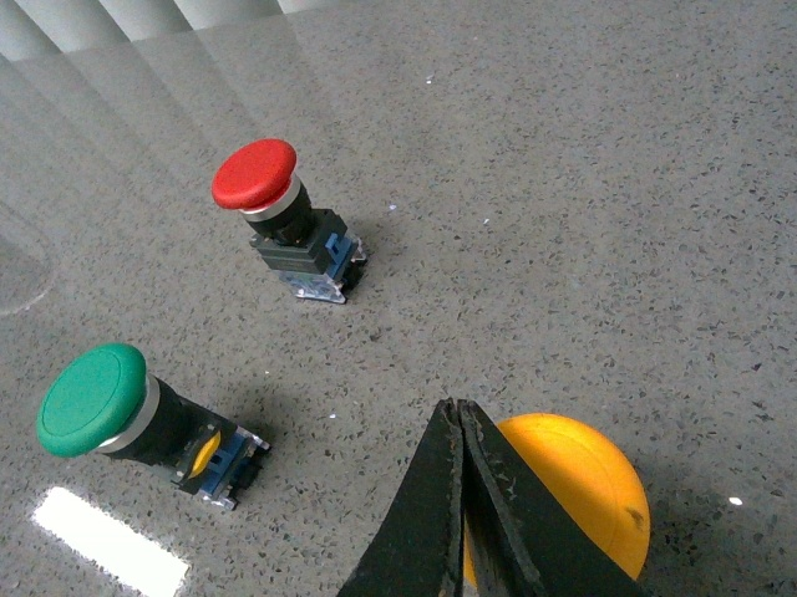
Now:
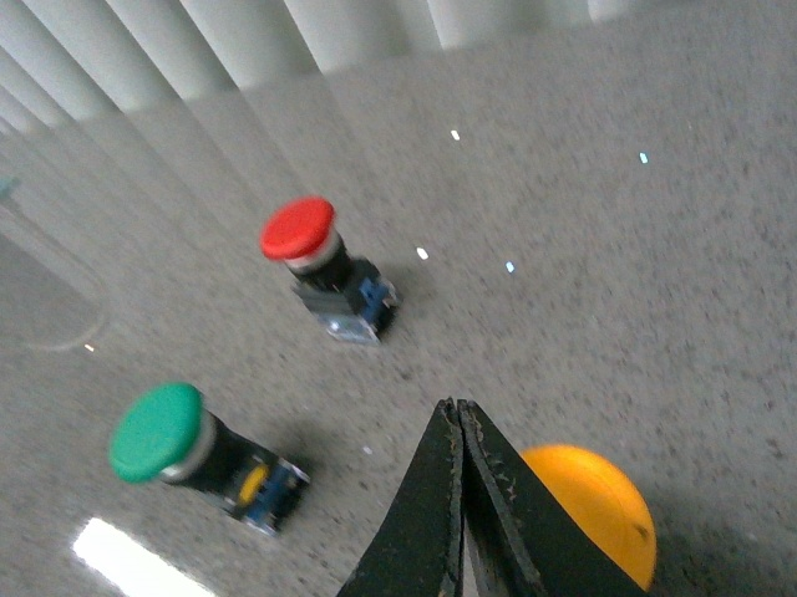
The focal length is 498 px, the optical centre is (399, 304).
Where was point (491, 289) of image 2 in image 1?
[466, 245]
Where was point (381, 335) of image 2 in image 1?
[348, 293]
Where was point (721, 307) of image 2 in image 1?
[708, 265]
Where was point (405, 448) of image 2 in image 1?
[373, 414]
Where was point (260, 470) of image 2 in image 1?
[215, 439]
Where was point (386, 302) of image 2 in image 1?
[353, 259]
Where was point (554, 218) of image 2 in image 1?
[534, 171]
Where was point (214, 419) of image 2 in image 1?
[162, 385]
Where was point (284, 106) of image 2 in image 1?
[243, 49]
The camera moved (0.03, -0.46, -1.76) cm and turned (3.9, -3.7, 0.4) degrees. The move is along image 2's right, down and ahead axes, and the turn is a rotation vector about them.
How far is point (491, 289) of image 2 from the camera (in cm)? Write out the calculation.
In image 1: (466, 245)
Lens distortion: small
Without the rotation = (466, 245) rotated by (-3.9, 3.7, -0.4) degrees = (498, 278)
Disparity in y = 278 - 289 = -11 px
Pixels from centre = 278 - 304 = -26 px
Depth = (focal length * move down - pixels from centre * move ahead) / disparity = (498 * (-0.46) - (-26) * (-1.76)) / (-11) = (-229.08 - 45.76) / (-11) = -274.84 / (-11) = 25.0 cm
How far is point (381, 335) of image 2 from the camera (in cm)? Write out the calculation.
In image 1: (348, 293)
Lens distortion: small
Without the rotation = (348, 293) rotated by (-3.9, 3.7, -0.4) degrees = (380, 327)
Disparity in y = 327 - 335 = -8 px, too small to triangulate
Depth by eye: about 26.4 cm
